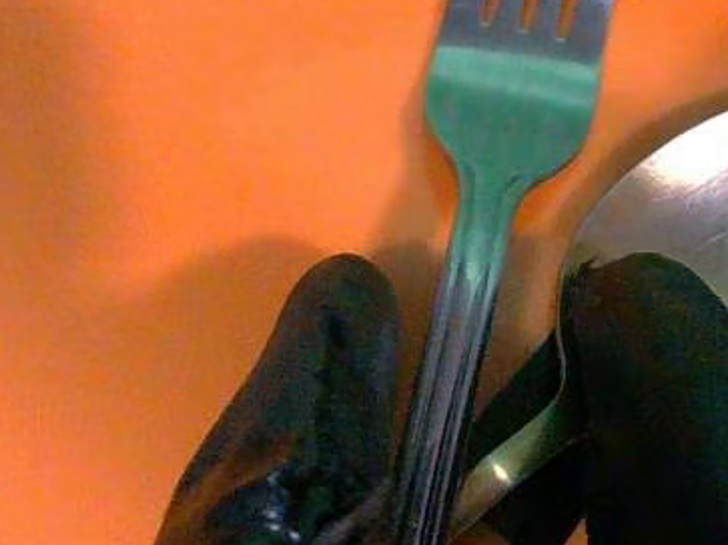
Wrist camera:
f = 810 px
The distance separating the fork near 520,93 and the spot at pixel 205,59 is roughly 5cm.
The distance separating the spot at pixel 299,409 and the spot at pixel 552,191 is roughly 6cm.
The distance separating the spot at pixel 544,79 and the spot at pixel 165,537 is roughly 8cm.
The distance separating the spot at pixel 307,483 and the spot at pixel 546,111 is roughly 7cm.
